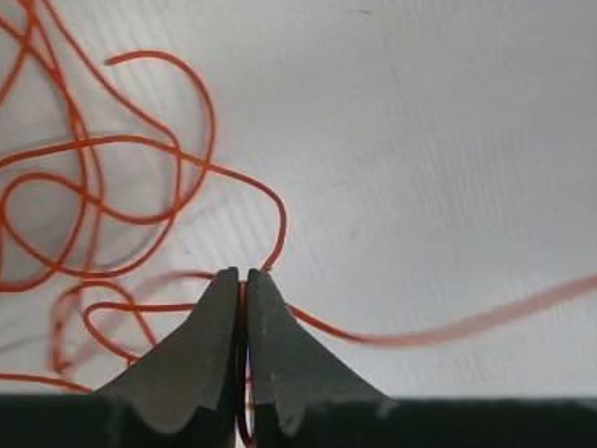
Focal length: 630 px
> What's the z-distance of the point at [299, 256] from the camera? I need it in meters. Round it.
0.23 meters
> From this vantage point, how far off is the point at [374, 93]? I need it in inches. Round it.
9 inches
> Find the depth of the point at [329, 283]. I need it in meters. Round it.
0.23 meters
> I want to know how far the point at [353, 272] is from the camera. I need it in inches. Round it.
9 inches
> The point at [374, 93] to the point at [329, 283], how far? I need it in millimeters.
70 millimeters
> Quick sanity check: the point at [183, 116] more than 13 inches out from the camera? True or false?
false
